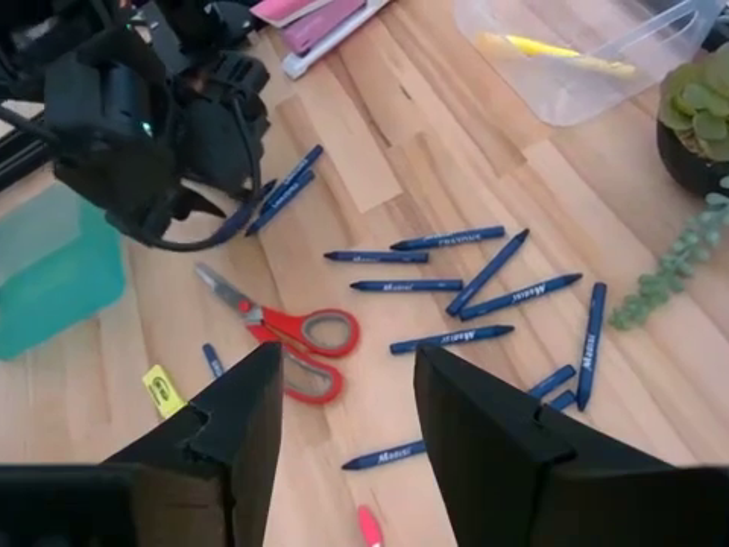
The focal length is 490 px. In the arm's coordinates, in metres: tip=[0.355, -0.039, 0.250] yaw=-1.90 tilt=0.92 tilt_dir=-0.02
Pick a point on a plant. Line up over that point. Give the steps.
Plant: at (725, 101)
Spot straight below the gripper: (470, 481)
Offset right in the picture ≈ 0.179 m
Offset up in the picture ≈ 0.189 m
Picture right, in the arm's axes = (cos(yaw), sin(yaw)) = (cos(-1.90), sin(-1.90)) = (-0.323, -0.946)
Picture up, in the arm's axes = (-sin(yaw), cos(yaw)) = (0.946, -0.323)
Move = offset right × picture right + offset up × picture up = 0.179 × (-0.323, -0.946) + 0.189 × (0.946, -0.323) = (0.121, -0.230) m
New position = tip + move = (0.355, -0.039) + (0.121, -0.230) = (0.476, -0.269) m
Distance to move = √(0.121² + (-0.230)²) = 0.260 m
Lined up already (within 0.02 m)? 0.260 ≥ 0.02, so no
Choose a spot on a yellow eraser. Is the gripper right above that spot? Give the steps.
Yellow eraser: at (157, 382)
Spot straight below the gripper: (470, 481)
Offset right in the picture ≈ -0.249 m
Offset up in the picture ≈ 0.088 m
Picture right, in the arm's axes = (cos(yaw), sin(yaw)) = (cos(-1.90), sin(-1.90)) = (-0.323, -0.946)
Picture up, in the arm's axes = (-sin(yaw), cos(yaw)) = (0.946, -0.323)
Move = offset right × picture right + offset up × picture up = -0.249 × (-0.323, -0.946) + 0.088 × (0.946, -0.323) = (0.164, 0.207) m
New position = tip + move = (0.355, -0.039) + (0.164, 0.207) = (0.519, 0.168) m
Distance to move = √(0.164² + 0.207²) = 0.264 m
Lined up (within 0.02 m)? 0.264 ≥ 0.02, so no
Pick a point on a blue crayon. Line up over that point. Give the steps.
Blue crayon: at (498, 260)
Spot straight below the gripper: (470, 481)
Offset right in the picture ≈ 0.044 m
Offset up in the picture ≈ 0.149 m
Picture right, in the arm's axes = (cos(yaw), sin(yaw)) = (cos(-1.90), sin(-1.90)) = (-0.323, -0.946)
Picture up, in the arm's axes = (-sin(yaw), cos(yaw)) = (0.946, -0.323)
Move = offset right × picture right + offset up × picture up = 0.044 × (-0.323, -0.946) + 0.149 × (0.946, -0.323) = (0.127, -0.090) m
New position = tip + move = (0.355, -0.039) + (0.127, -0.090) = (0.482, -0.129) m
Distance to move = √(0.127² + (-0.090)²) = 0.156 m
Lined up already (within 0.02 m)? 0.156 ≥ 0.02, so no
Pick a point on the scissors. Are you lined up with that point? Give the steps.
Scissors: at (272, 325)
Spot straight below the gripper: (470, 481)
Offset right in the picture ≈ -0.138 m
Offset up in the picture ≈ 0.124 m
Picture right, in the arm's axes = (cos(yaw), sin(yaw)) = (cos(-1.90), sin(-1.90)) = (-0.323, -0.946)
Picture up, in the arm's axes = (-sin(yaw), cos(yaw)) = (0.946, -0.323)
Move = offset right × picture right + offset up × picture up = -0.138 × (-0.323, -0.946) + 0.124 × (0.946, -0.323) = (0.162, 0.090) m
New position = tip + move = (0.355, -0.039) + (0.162, 0.090) = (0.517, 0.051) m
Distance to move = √(0.162² + 0.090²) = 0.185 m
Lined up (within 0.02 m)? 0.185 ≥ 0.02, so no
